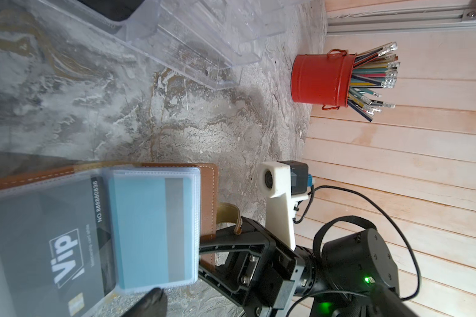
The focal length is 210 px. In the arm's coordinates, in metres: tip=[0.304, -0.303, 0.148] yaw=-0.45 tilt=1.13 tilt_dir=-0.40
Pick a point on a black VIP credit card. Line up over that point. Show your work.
Black VIP credit card: pixel (41, 243)
Spot straight below the gripper: (113, 230)
Error right in the image: about -0.031 m
Error up in the image: about 0.012 m, ignoring height (the point only appears below the landing spot because of the viewpoint)
Image right, in the arm's axes = (cos(yaw), sin(yaw)) = (cos(-0.45), sin(-0.45)) = (0.900, -0.435)
Image up, in the arm's axes = (-sin(yaw), cos(yaw)) = (0.435, 0.900)
Move = error right * image right + error up * image up = -0.031 * (0.900, -0.435) + 0.012 * (0.435, 0.900) = (-0.023, 0.024) m
Target = tip + move = (0.304, -0.303) + (-0.023, 0.024) = (0.281, -0.279) m
Distance to move = sqrt((-0.023)^2 + 0.024^2) = 0.033 m
Lined up to begin with (within 0.02 m)? 0.033 >= 0.02, so no
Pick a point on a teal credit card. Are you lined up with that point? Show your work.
Teal credit card: pixel (143, 231)
Spot straight below the gripper: (113, 230)
Error right in the image: about 0.012 m
Error up in the image: about -0.006 m
Image right, in the arm's axes = (cos(yaw), sin(yaw)) = (cos(-0.45), sin(-0.45)) = (0.900, -0.435)
Image up, in the arm's axes = (-sin(yaw), cos(yaw)) = (0.435, 0.900)
Move = error right * image right + error up * image up = 0.012 * (0.900, -0.435) + (-0.006) * (0.435, 0.900) = (0.008, -0.011) m
Target = tip + move = (0.304, -0.303) + (0.008, -0.011) = (0.312, -0.314) m
Distance to move = sqrt(0.008^2 + (-0.011)^2) = 0.014 m
Lined up (within 0.02 m)? 0.014 < 0.02, so yes
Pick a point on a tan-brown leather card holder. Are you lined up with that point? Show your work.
Tan-brown leather card holder: pixel (208, 186)
Spot straight below the gripper: (113, 230)
Error right in the image: about 0.061 m
Error up in the image: about 0.009 m
Image right, in the arm's axes = (cos(yaw), sin(yaw)) = (cos(-0.45), sin(-0.45)) = (0.900, -0.435)
Image up, in the arm's axes = (-sin(yaw), cos(yaw)) = (0.435, 0.900)
Move = error right * image right + error up * image up = 0.061 * (0.900, -0.435) + 0.009 * (0.435, 0.900) = (0.059, -0.018) m
Target = tip + move = (0.304, -0.303) + (0.059, -0.018) = (0.363, -0.321) m
Distance to move = sqrt(0.059^2 + (-0.018)^2) = 0.062 m
Lined up (within 0.02 m)? 0.062 >= 0.02, so no
